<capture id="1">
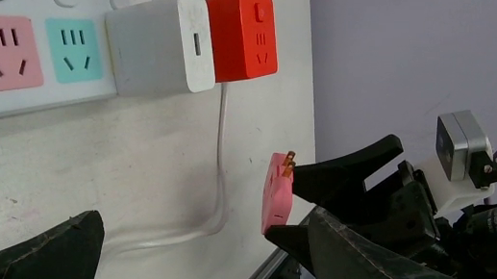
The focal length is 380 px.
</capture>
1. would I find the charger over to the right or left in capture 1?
left
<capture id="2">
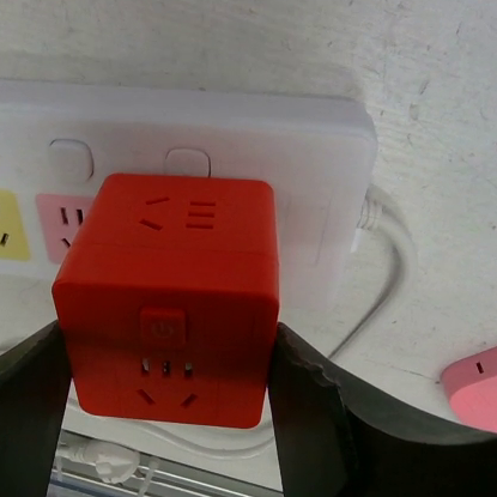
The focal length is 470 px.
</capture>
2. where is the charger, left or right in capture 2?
left
